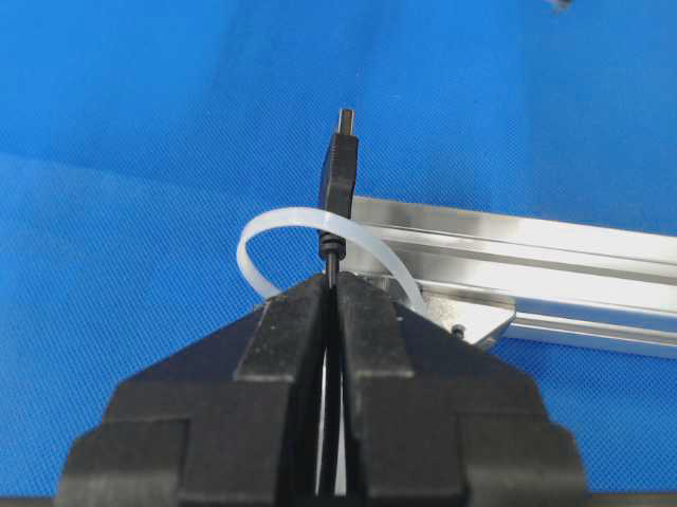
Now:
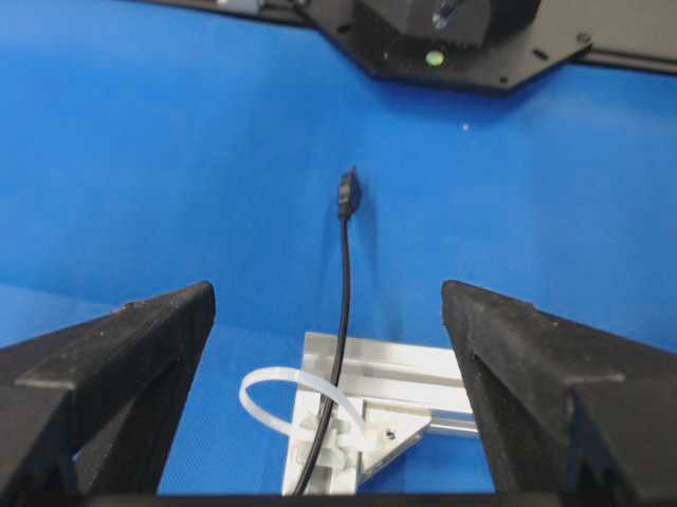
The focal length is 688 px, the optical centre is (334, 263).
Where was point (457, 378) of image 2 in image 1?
[556, 257]
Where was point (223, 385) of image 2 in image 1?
[223, 269]
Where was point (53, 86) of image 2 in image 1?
out of view
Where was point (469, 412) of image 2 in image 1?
[574, 304]
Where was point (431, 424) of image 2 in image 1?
[513, 321]
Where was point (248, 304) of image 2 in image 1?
[258, 166]
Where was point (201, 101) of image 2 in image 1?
out of view
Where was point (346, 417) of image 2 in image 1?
hidden
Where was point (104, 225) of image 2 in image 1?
[68, 65]
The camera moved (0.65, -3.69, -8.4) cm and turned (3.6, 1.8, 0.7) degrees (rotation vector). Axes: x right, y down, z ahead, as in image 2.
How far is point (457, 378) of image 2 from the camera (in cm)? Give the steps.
In image 1: (556, 257)
Lens distortion: small
Without the rotation = (556, 257) rotated by (-3.6, -1.8, -0.7) degrees = (533, 298)
Disparity in y = 298 - 378 = -80 px
Pixels from centre = 298 - 263 = 35 px
Depth = (focal length × move down - pixels from centre × move ahead) / disparity = (688 × (-3.69) - 35 × (-8.4)) / (-80) = (-2538.72 - (-294)) / (-80) = -2244.72 / (-80) = 28.1 cm
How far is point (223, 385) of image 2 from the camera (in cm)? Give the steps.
In image 1: (223, 269)
Lens distortion: small
Without the rotation = (223, 269) rotated by (-3.6, -1.8, -0.7) degrees = (201, 314)
Disparity in y = 314 - 385 = -71 px
Pixels from centre = 314 - 263 = 51 px
Depth = (focal length × move down - pixels from centre × move ahead) / disparity = (688 × (-3.69) - 51 × (-8.4)) / (-71) = (-2538.72 - (-428.4)) / (-71) = -2110.32 / (-71) = 29.7 cm
